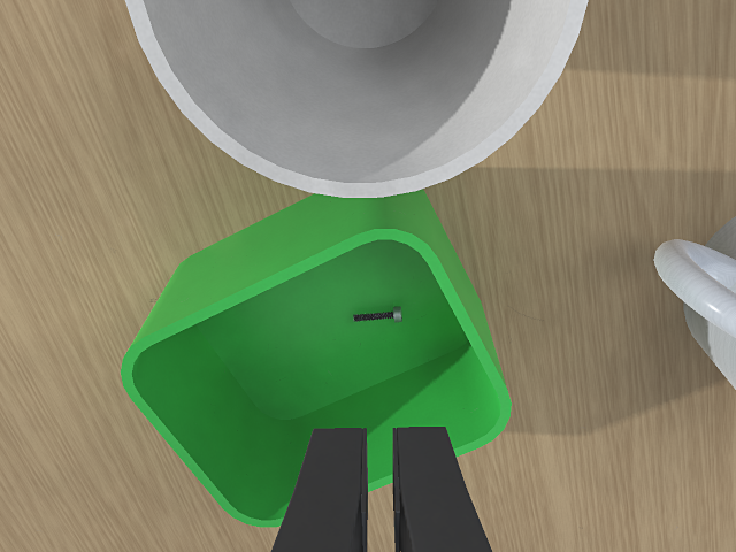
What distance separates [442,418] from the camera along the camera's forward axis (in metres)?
0.225

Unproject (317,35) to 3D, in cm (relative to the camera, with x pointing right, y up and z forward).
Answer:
(-1.5, 7.2, 20.3)

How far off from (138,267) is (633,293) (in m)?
0.179

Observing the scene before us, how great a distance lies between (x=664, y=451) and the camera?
0.280 metres

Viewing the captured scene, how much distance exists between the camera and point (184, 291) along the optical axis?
0.686 ft

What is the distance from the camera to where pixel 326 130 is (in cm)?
14.8

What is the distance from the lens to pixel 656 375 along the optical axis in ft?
0.862

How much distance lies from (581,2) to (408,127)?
4.5 centimetres

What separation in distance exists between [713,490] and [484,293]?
143 mm

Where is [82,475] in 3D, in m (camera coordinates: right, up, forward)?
(-0.119, -0.083, 0.286)

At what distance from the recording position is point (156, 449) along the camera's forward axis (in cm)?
28.0

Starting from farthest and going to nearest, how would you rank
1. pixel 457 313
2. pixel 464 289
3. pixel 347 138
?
pixel 464 289, pixel 457 313, pixel 347 138

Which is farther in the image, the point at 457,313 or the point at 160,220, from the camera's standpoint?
the point at 160,220

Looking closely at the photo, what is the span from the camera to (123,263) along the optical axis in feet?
0.796

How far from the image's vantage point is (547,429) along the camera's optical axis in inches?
10.81

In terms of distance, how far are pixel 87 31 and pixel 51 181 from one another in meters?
0.052

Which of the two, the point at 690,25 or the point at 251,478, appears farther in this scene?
the point at 251,478
